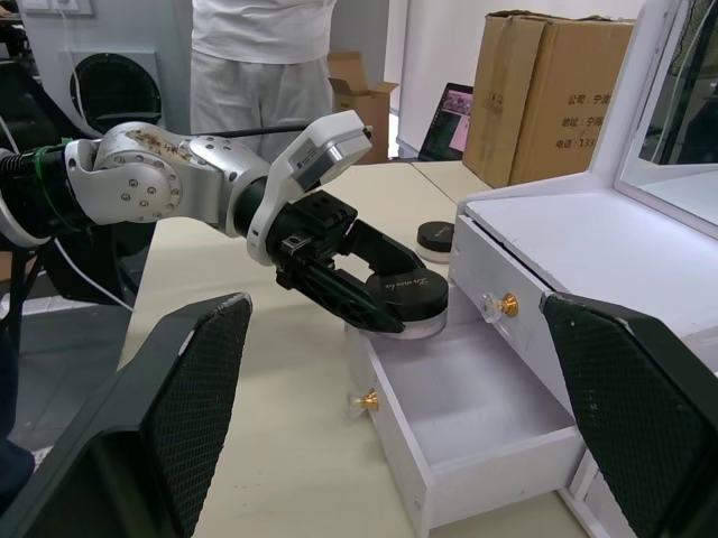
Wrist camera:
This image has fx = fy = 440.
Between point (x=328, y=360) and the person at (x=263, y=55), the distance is 92.1 cm.
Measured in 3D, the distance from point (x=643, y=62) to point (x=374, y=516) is 33.3 cm.
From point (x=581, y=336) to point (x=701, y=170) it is 27.6 cm.
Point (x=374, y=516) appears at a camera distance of 23.8 cm.
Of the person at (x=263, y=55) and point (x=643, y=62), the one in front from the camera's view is point (x=643, y=62).
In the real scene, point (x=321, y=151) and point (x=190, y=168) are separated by 10.3 cm, point to point.
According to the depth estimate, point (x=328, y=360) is 33.3 cm from the camera.
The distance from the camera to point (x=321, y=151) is 24.6 cm.
